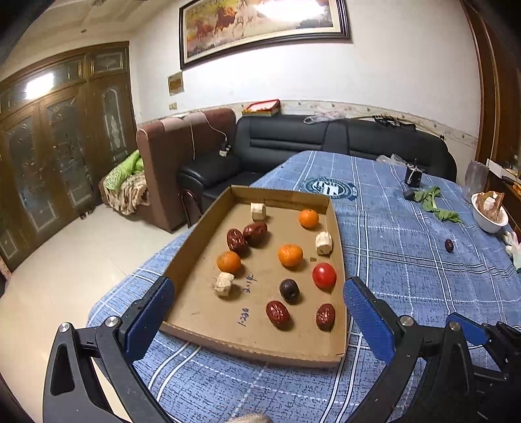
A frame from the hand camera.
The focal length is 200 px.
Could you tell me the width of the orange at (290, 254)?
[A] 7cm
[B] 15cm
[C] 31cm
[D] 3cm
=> D
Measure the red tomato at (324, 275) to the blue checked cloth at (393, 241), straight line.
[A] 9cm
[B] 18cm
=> B
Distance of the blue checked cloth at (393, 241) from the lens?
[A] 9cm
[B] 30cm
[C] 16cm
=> B
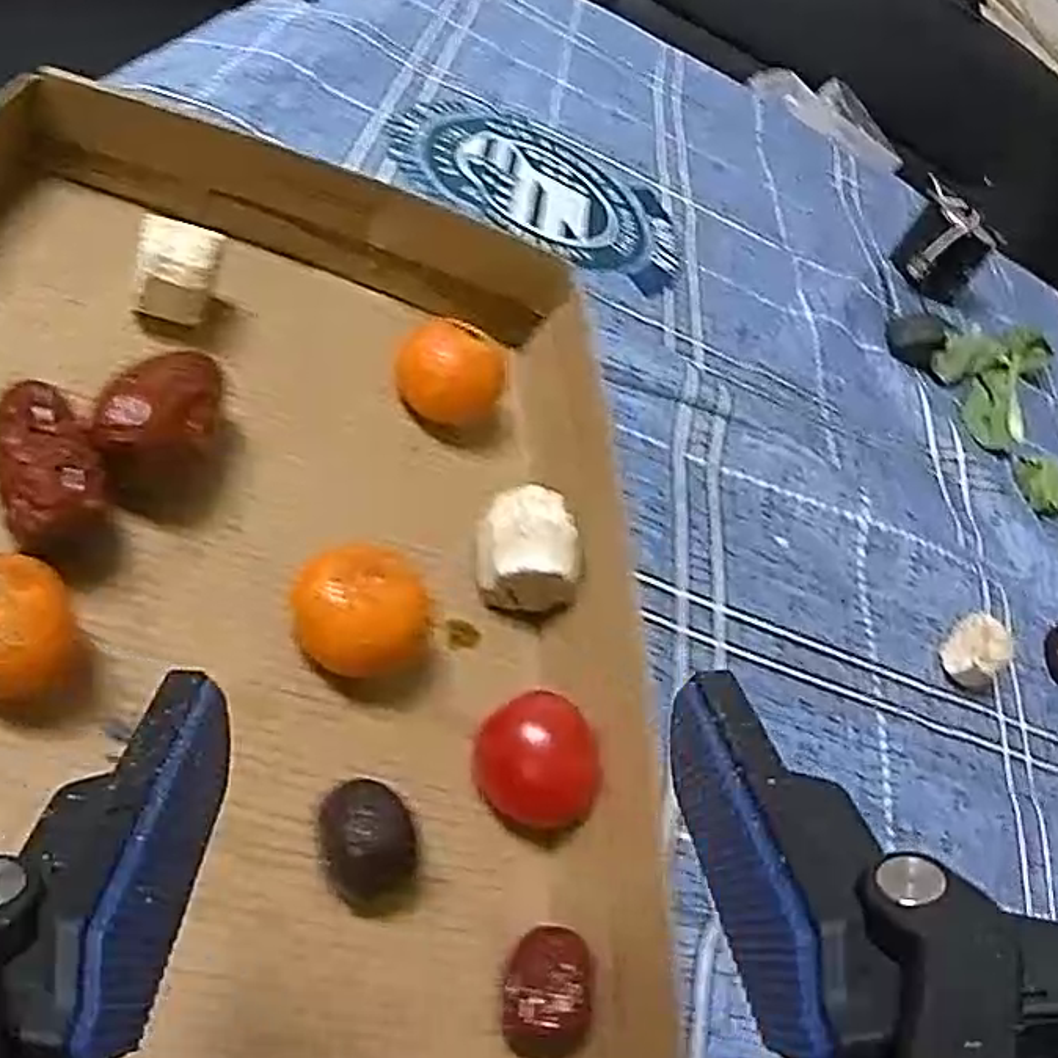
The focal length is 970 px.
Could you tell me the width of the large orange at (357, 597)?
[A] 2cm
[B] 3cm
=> B
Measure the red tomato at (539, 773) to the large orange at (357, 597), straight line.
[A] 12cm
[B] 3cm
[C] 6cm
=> C
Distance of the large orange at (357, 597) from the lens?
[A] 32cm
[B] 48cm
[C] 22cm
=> C
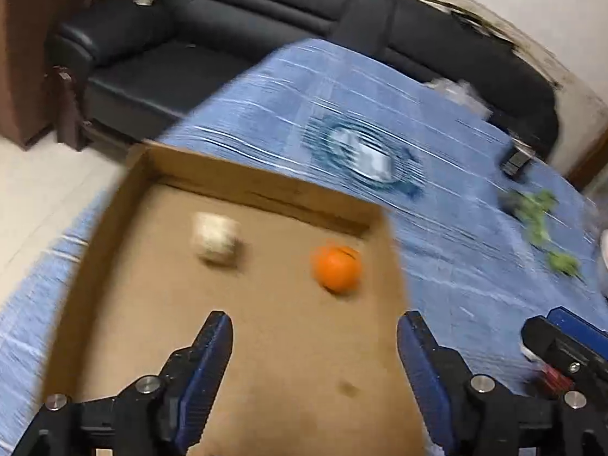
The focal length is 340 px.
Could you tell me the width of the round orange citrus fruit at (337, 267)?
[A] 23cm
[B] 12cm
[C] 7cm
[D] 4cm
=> D
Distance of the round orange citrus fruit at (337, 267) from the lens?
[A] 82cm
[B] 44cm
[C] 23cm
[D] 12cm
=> C
